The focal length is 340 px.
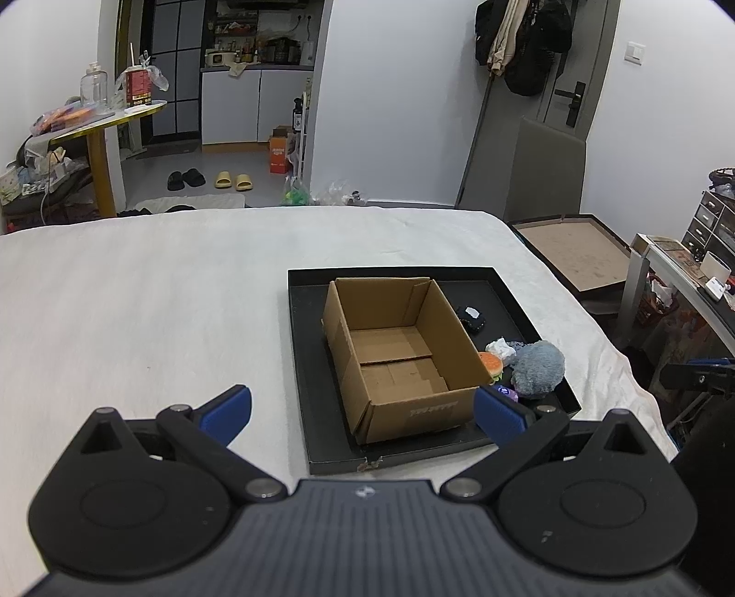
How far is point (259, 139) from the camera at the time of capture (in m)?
2.552

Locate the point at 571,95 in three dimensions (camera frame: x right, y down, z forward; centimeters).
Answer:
(86.1, -88.2, 104.2)

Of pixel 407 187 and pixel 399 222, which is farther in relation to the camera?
pixel 407 187

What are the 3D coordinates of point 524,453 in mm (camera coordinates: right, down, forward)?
(38, 35, 71)

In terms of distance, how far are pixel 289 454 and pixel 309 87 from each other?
6.334ft

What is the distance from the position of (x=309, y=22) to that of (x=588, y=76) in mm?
2511

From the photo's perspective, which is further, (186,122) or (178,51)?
(186,122)

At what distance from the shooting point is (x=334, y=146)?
1.659m

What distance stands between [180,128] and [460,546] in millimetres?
3630

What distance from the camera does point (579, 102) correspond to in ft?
3.345

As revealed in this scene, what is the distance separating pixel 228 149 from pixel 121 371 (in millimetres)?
2645

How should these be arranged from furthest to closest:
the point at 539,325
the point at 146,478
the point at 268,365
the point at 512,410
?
the point at 539,325 > the point at 268,365 > the point at 512,410 > the point at 146,478

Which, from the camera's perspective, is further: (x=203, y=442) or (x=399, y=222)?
(x=399, y=222)

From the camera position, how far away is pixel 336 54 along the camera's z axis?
4.341ft

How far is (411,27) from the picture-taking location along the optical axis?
4.198 feet

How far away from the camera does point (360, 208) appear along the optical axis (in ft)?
2.976

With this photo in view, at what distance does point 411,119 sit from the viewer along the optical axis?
5.398 ft

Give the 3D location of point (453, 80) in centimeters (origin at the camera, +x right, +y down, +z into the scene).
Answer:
(47.6, -121.7, 151.8)

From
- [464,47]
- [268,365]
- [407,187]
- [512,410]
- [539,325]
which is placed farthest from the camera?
[407,187]

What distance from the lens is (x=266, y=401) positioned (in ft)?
1.401

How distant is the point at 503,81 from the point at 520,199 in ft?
3.201

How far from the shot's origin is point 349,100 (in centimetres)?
150.7

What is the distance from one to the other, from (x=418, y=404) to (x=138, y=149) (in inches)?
137.40
